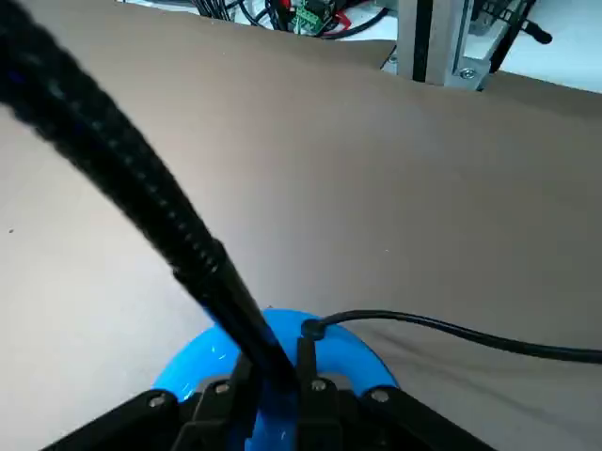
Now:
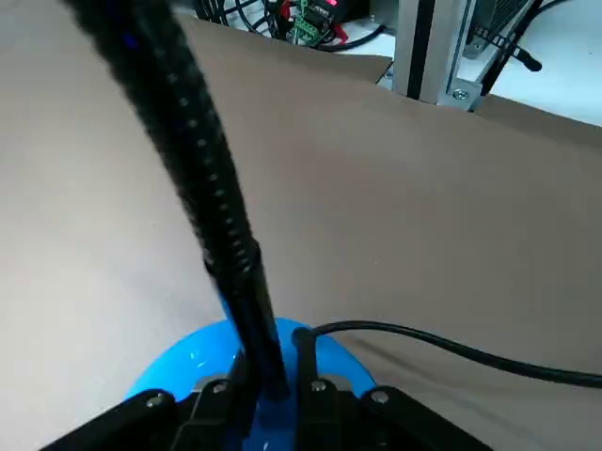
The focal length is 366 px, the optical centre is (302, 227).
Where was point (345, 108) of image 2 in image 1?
[350, 96]
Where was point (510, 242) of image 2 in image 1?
[524, 223]
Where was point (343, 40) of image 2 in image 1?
[346, 26]
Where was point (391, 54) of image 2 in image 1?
[394, 37]
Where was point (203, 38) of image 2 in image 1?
[206, 36]
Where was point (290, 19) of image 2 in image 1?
[291, 8]
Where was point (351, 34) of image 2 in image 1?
[354, 19]
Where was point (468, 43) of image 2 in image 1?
[474, 20]
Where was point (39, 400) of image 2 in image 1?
[69, 397]
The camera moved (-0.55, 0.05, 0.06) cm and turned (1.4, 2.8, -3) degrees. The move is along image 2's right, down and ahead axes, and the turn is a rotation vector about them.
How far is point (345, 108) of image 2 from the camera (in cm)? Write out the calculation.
Match in image 1: (350, 96)
Lens distortion: small
With the camera's turn undone = (350, 96) rotated by (-1.4, -2.8, 3) degrees = (338, 109)
Disparity in x = 338 − 345 = -7 px, too small to triangulate
Estimated depth ≈ 30.2 cm
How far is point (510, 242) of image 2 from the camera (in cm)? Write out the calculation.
Match in image 1: (524, 223)
Lens distortion: small
With the camera's turn undone = (524, 223) rotated by (-1.4, -2.8, 3) degrees = (500, 243)
Disparity in x = 500 − 510 = -10 px
Pixels from centre = 500 − 302 = 198 px
Depth = (focal length × move right − pixels from centre × move ahead) / disparity = (366 × (-0.55) − 198 × 0.06) / (-10) = (-201.3 − 11.88) / (-10) = -213.18 / (-10) = 21.3 cm
